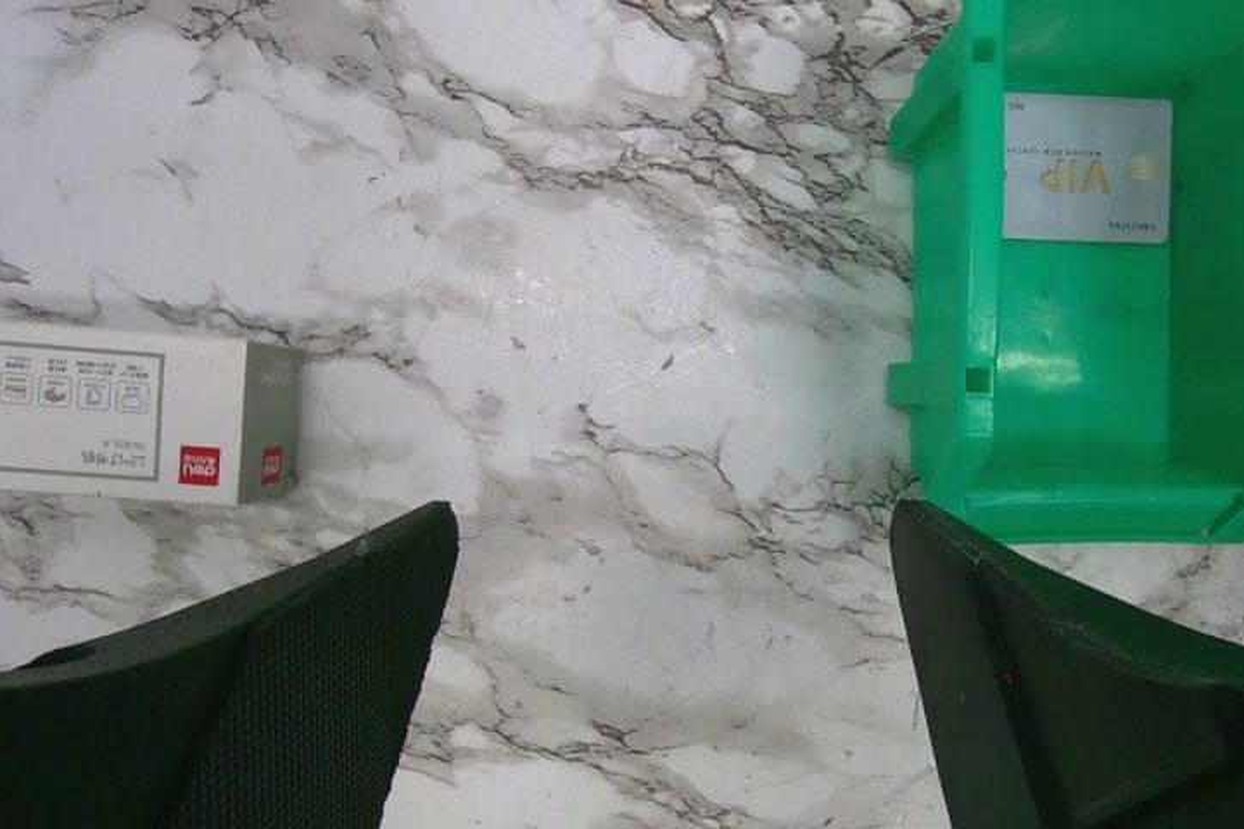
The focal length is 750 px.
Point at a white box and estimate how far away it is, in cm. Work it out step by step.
Pixel: (114, 413)
Opposite edges: (126, 496), (137, 334)
Size in the image = √((137 − 126)² + (496 − 334)²) = 162 px
Actual size ≈ 5.2 cm
Depth = focal length × actual size ÷ size in the image = 750 × 5.2 ÷ 162 = 24.1 cm
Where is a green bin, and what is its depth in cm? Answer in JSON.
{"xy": [1137, 380], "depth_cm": 28.4}
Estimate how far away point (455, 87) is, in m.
0.272
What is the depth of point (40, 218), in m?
0.267
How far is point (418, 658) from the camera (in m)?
0.128
